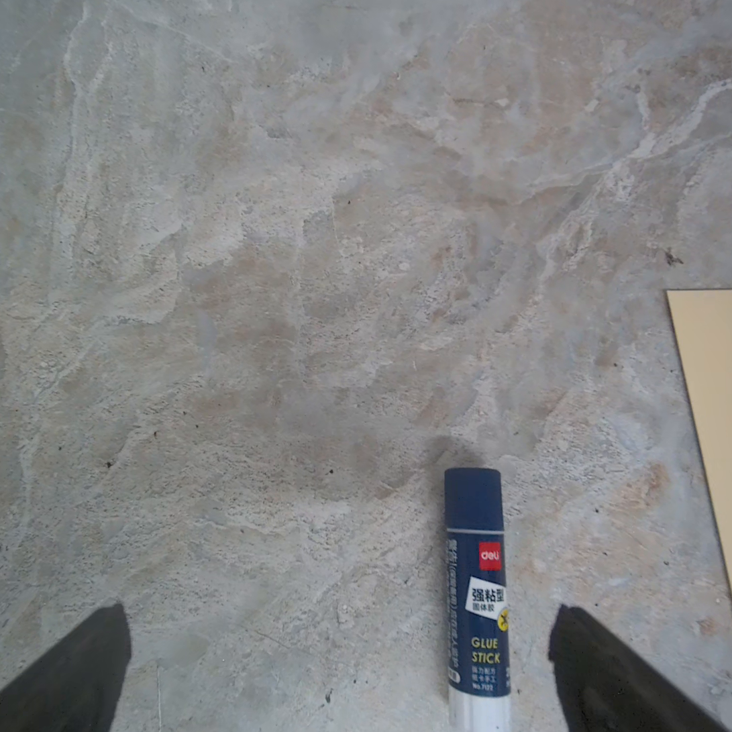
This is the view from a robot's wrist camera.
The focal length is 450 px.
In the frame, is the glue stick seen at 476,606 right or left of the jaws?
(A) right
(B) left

(A) right

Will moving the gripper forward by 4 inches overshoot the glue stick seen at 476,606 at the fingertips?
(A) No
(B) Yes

(B) Yes

